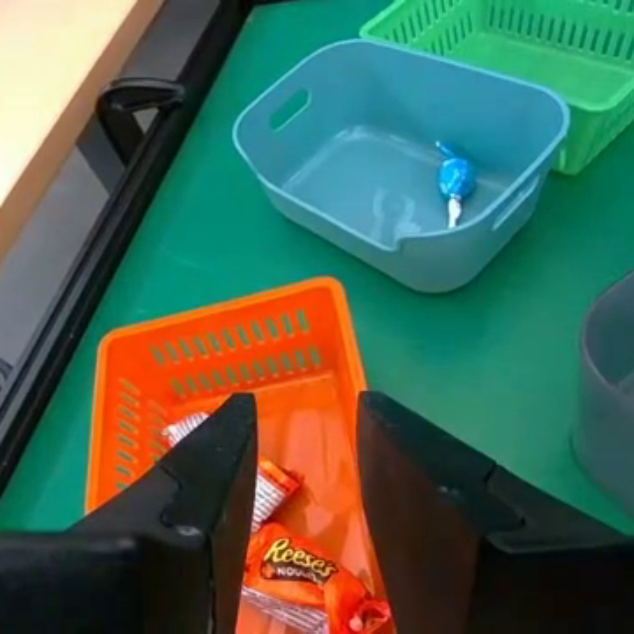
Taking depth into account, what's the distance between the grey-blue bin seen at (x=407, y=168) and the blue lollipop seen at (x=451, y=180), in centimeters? Close to 3.9 centimeters.
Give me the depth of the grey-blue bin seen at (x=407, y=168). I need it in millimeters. It's roughly 336 millimeters from the lens.
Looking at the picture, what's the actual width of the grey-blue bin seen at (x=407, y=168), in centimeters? 15.9 centimeters or so.
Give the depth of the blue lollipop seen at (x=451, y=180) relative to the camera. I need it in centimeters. The depth is 30.4 centimeters.
